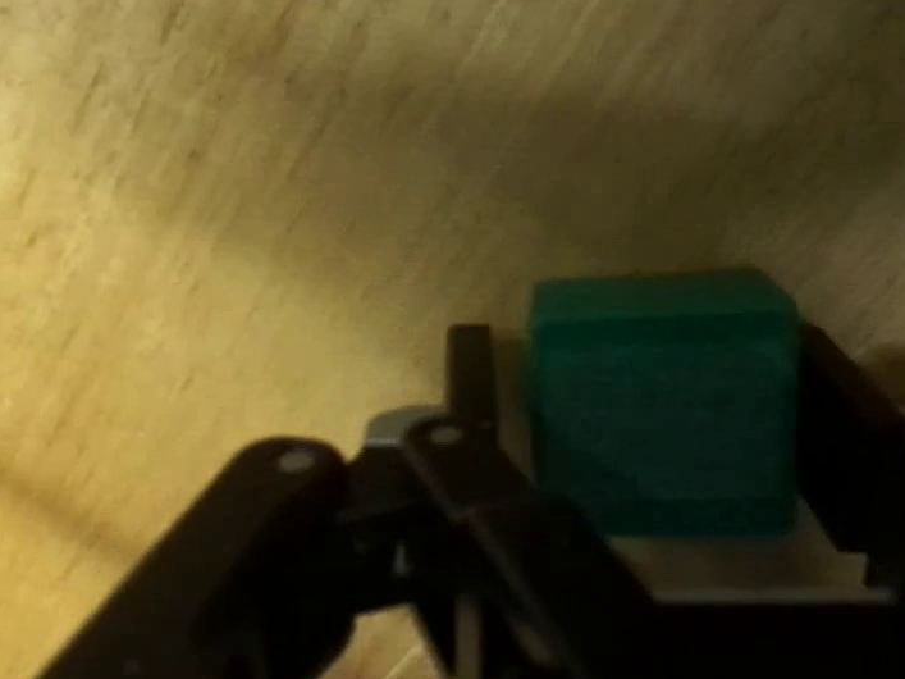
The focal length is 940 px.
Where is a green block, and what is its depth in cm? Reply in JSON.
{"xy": [667, 414], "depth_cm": 14.7}
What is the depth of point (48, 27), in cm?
17.1
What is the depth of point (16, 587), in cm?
19.9
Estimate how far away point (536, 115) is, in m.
0.166
